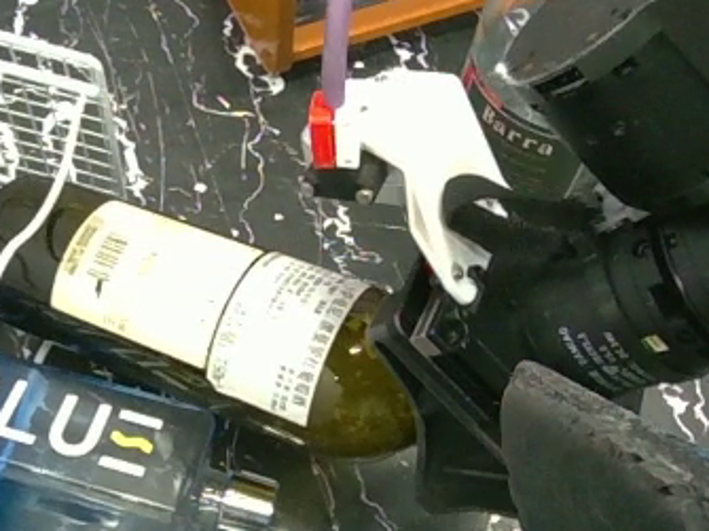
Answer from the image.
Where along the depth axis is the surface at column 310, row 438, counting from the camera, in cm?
Roughly 36.3cm from the viewpoint.
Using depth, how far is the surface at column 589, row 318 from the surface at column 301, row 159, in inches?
Around 11.4in.
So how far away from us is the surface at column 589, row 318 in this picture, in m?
Its depth is about 0.283m.
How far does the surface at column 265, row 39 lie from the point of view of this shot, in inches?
Depth: 21.9in.
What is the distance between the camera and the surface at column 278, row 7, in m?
Roughly 0.519m.
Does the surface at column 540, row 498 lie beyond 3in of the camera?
yep
